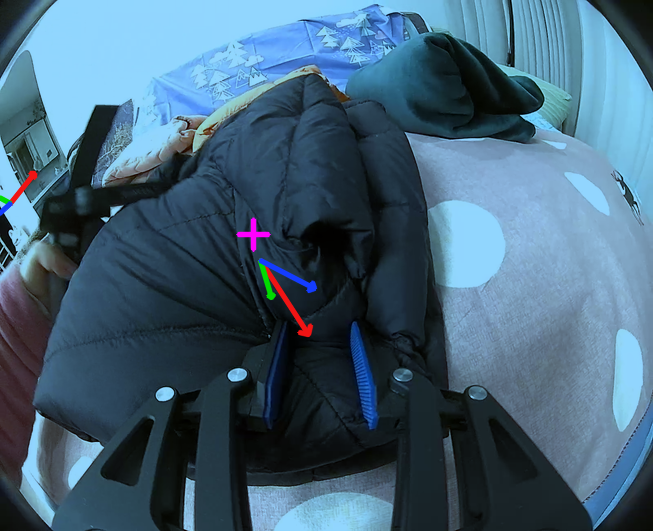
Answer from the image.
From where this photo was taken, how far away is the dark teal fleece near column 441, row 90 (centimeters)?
19.9 centimetres
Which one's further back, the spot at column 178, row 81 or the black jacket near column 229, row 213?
The spot at column 178, row 81
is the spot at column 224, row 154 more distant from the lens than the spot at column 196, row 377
Yes
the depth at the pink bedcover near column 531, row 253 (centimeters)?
12.0 centimetres
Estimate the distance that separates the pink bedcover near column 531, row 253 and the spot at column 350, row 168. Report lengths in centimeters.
12.6 centimetres
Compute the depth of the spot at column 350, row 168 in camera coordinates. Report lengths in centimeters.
11.0 centimetres
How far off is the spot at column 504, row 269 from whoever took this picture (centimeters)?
12.0 centimetres
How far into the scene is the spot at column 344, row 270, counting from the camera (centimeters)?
11.2 centimetres
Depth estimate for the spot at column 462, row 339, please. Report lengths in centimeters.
10.6 centimetres
